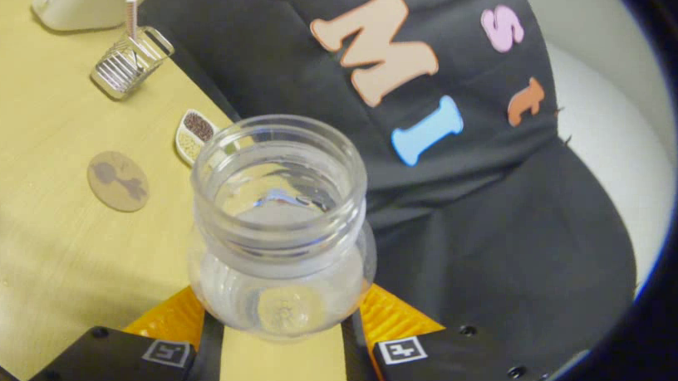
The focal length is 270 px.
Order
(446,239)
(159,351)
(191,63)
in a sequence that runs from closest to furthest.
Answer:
(159,351), (191,63), (446,239)

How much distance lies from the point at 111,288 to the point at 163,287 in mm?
62

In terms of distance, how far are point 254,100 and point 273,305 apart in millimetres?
765

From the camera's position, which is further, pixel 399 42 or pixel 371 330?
pixel 399 42

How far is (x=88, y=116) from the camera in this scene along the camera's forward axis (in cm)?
21.4

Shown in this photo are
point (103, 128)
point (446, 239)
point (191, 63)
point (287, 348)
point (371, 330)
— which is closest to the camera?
point (371, 330)

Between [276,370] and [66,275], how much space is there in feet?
0.976

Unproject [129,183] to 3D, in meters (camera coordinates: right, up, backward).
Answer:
(-0.236, 0.004, -0.243)

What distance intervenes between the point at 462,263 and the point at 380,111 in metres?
0.692

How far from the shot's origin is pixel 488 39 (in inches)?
28.84

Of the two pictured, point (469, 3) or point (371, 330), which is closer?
point (371, 330)

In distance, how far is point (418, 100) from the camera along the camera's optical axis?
0.832m

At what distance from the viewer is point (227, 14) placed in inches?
21.91

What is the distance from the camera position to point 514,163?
1.025 metres

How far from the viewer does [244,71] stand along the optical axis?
674 mm

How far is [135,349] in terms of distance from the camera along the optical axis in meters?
0.054

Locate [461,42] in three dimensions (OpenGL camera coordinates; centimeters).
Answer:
(45.0, 54.9, -72.8)

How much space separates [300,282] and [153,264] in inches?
9.08

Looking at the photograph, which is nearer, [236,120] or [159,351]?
[159,351]

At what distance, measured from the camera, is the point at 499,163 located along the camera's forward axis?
1.003 metres

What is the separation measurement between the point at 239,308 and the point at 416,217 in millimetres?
1053

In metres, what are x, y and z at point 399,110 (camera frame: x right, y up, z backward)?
(0.205, 0.290, -0.841)

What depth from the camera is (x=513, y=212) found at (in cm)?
94.2
